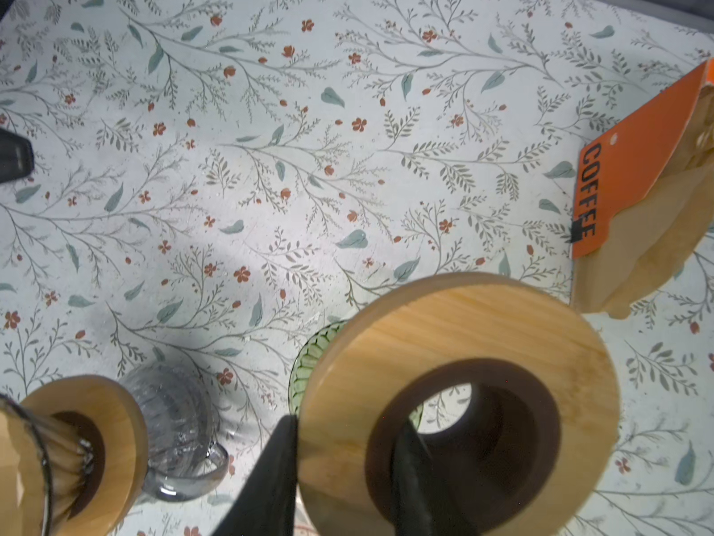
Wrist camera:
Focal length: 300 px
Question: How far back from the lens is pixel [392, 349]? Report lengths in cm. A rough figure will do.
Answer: That's 8 centimeters.

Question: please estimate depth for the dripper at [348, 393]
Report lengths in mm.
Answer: Looks like 81 millimeters.

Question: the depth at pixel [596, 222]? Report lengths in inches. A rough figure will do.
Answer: It's 11 inches away.

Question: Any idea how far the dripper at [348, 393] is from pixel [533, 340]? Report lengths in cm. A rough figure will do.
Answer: approx 5 centimeters

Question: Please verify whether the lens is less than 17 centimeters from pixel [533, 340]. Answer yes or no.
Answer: Yes.

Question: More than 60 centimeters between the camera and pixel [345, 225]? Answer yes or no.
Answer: No.

